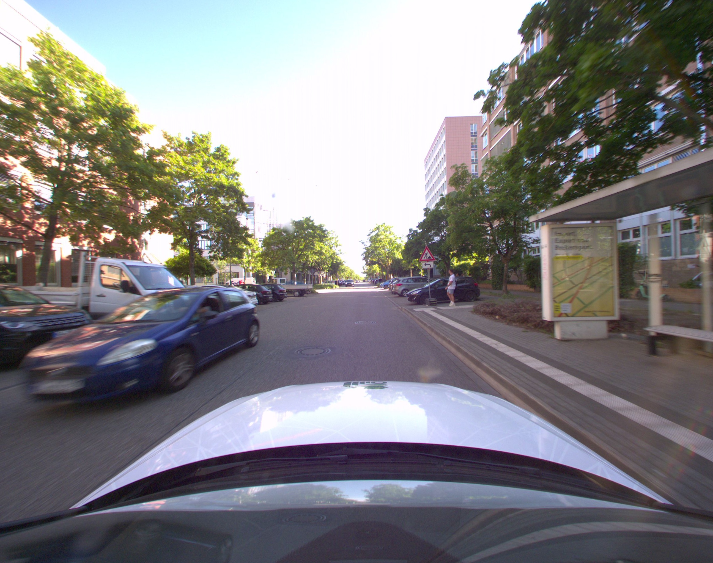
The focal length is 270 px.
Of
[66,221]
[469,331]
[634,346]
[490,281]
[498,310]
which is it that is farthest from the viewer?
[490,281]

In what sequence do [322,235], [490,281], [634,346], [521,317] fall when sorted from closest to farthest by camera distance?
[634,346] < [521,317] < [490,281] < [322,235]

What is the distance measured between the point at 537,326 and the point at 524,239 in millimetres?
26232

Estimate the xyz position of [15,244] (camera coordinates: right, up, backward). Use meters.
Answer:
(-18.16, 1.84, -14.01)

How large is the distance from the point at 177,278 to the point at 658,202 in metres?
12.1

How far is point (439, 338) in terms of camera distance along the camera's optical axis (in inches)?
260

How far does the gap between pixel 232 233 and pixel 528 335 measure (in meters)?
19.7

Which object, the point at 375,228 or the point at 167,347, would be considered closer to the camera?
the point at 167,347

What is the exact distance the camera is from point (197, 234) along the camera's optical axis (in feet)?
70.0

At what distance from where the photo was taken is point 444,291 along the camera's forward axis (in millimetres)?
14401

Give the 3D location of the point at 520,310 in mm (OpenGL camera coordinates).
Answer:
(4648, -872, -7810)

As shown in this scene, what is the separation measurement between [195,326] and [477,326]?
641 centimetres

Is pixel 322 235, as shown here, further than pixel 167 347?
Yes

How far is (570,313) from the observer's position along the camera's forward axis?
17.2ft

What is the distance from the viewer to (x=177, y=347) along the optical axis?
13.1 feet

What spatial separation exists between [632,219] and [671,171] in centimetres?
1992

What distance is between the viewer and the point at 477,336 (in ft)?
19.6

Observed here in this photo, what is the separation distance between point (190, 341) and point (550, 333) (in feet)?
22.8

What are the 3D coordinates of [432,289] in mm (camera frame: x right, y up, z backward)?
(3811, -532, -14343)

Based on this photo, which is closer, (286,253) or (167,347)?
(167,347)

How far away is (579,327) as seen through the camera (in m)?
5.24

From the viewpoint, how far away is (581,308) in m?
5.25

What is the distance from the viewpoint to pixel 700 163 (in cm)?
269
